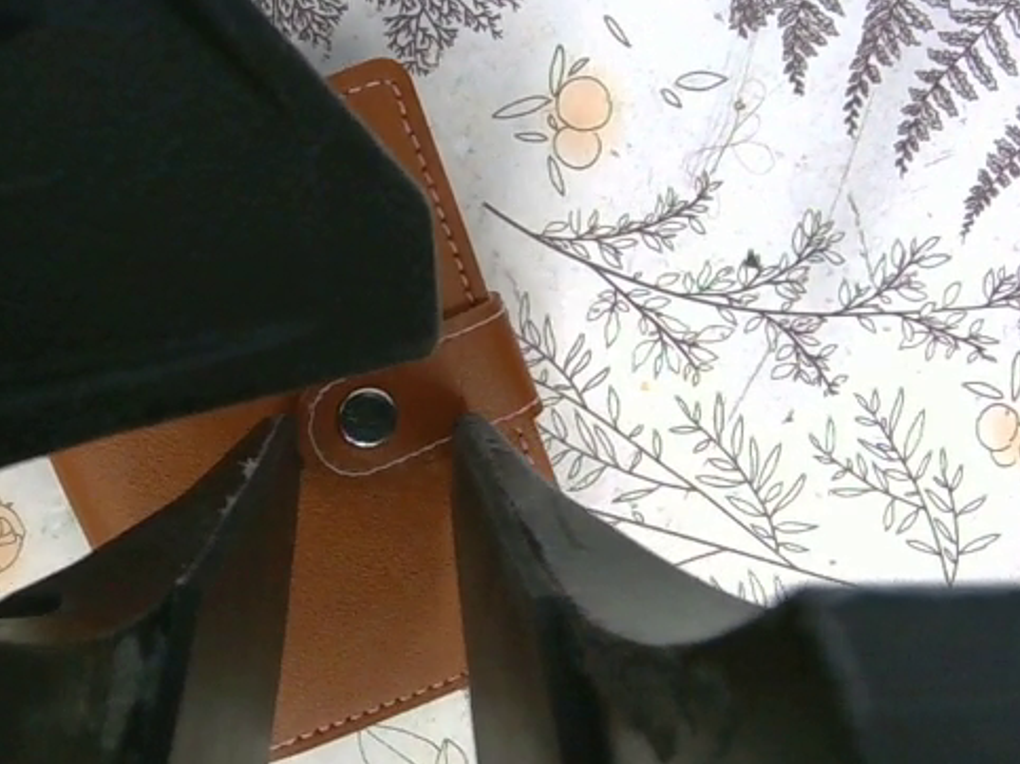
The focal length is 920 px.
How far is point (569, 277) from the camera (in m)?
0.168
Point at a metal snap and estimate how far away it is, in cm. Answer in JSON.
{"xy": [364, 412], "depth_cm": 14.4}
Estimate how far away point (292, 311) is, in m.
0.062
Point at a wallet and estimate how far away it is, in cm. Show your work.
Position in the image: (376, 655)
Edges: (74, 511), (513, 334)
Size in pixels = sqrt((513 - 74)^2 + (511 - 334)^2) = 473 px
Actual size ≈ 7.9 cm
Depth = focal length * actual size / size in pixels = 920 * 7.9 / 473 = 15.4 cm
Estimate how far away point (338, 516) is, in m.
0.149
